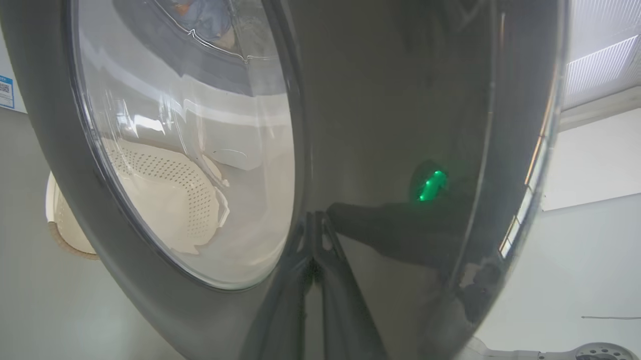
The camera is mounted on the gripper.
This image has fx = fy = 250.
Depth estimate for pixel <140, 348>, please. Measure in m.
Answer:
0.454
